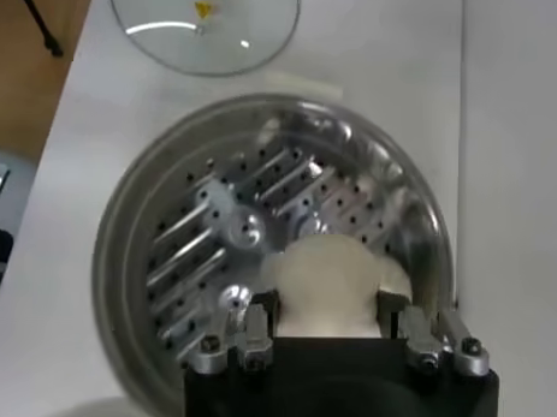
Where in the image can you see the perforated floor? (196, 249)
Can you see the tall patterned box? No
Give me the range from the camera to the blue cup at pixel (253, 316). Not visible
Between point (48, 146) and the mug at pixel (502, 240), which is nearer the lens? No mug visible
